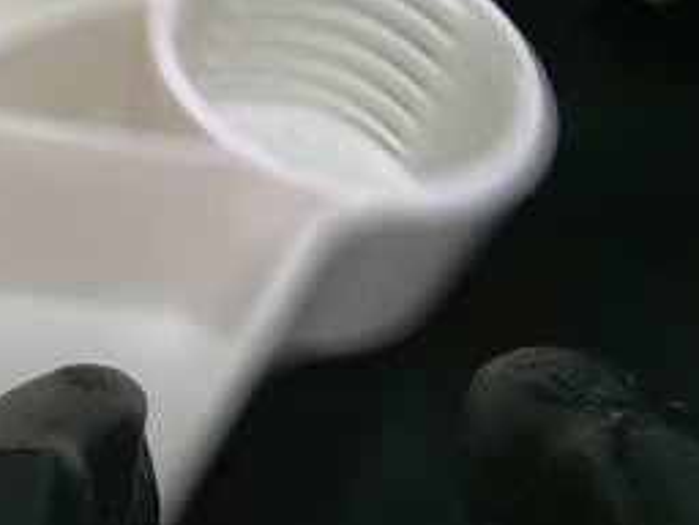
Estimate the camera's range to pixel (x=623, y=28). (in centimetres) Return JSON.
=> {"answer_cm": 23.1}
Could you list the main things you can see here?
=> There is a white piece with a round hollow at its corner, two dark gripper fingertips and a dark background.
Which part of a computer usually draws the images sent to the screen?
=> The graphics processor (GPU)
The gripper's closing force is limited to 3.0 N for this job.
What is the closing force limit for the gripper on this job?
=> The closing force limit is 3.0 N.
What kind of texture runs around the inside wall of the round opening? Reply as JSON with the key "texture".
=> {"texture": "ridged rings, like screw threads"}
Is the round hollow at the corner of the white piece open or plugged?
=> It is open, with nothing plugged into it.
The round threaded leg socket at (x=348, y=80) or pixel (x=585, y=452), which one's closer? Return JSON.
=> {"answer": "pixel (x=585, y=452)"}
